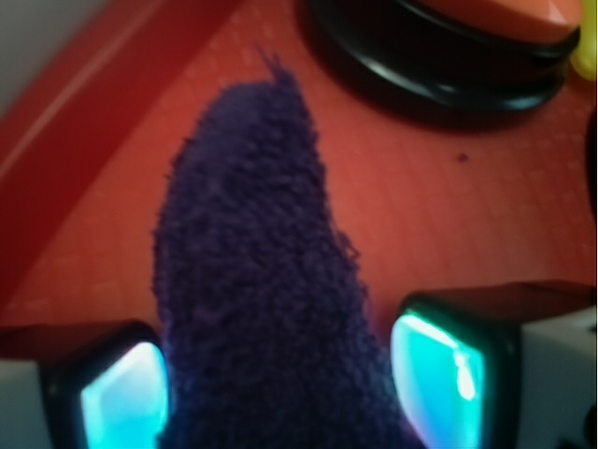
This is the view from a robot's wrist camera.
Prompt: How far back from the lens is the spot at (x=329, y=186)? Round it.
Response: 3 inches

Prompt: depth from camera for the spot at (x=221, y=30)
Round it.
Response: 3 inches

Prompt: Compute the depth of the spot at (x=576, y=133) in camera coordinates. Round it.
Response: 3 inches

